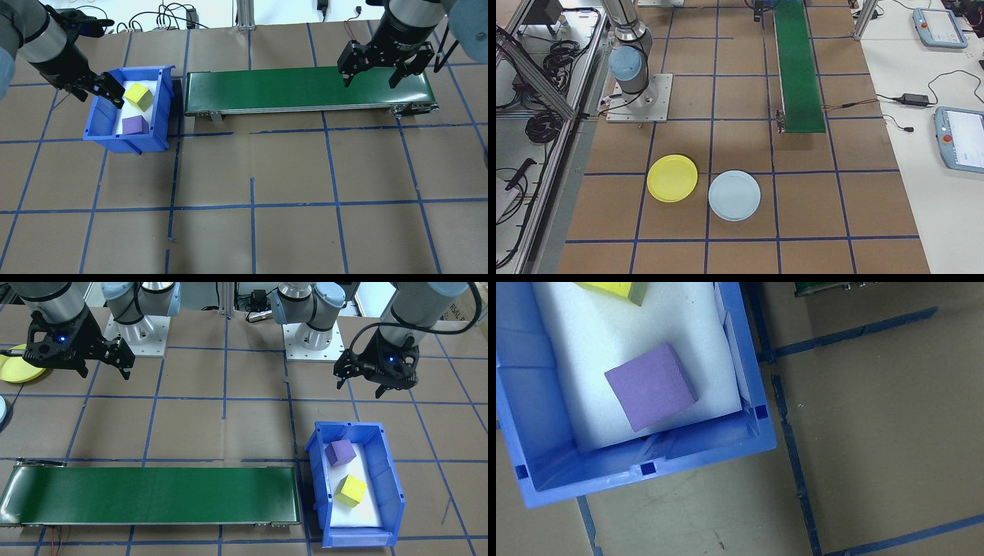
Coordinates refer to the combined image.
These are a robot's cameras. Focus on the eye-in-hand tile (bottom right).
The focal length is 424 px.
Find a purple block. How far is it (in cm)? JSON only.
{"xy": [651, 387], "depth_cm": 36.5}
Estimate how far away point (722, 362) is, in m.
0.419
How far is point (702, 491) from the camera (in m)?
0.470
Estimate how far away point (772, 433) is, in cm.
32.0
